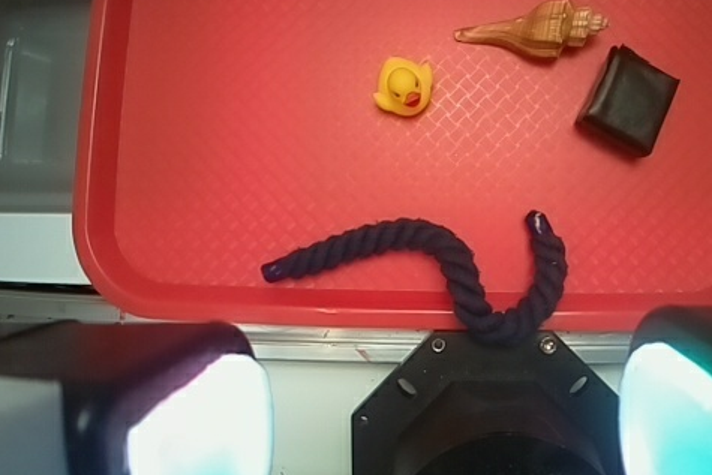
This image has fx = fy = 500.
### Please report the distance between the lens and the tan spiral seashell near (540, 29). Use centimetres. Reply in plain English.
The tan spiral seashell near (540, 29) sits 27.4 cm from the camera.

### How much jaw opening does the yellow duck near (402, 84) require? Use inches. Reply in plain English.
The yellow duck near (402, 84) measures 1.2 in across.

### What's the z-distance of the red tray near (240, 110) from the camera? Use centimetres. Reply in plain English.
The range from the camera to the red tray near (240, 110) is 29.7 cm.

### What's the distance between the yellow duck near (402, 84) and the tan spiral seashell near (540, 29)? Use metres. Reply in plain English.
Between the yellow duck near (402, 84) and the tan spiral seashell near (540, 29), the distance is 0.083 m.

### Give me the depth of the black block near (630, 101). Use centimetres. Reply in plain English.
The camera sees the black block near (630, 101) at a depth of 27.0 cm.

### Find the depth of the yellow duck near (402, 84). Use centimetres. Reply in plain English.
In this image, the depth of the yellow duck near (402, 84) is roughly 27.4 cm.

